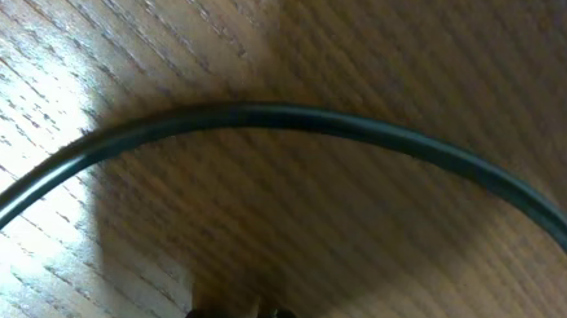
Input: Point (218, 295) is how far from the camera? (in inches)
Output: about 3.6 in
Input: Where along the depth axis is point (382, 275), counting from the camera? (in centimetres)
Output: about 9.8 cm
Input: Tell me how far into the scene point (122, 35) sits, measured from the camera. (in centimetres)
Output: about 7.0 cm
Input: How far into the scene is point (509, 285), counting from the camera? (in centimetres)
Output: about 10.5 cm
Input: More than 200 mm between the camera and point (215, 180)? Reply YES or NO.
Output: NO
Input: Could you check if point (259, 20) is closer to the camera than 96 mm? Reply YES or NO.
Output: YES
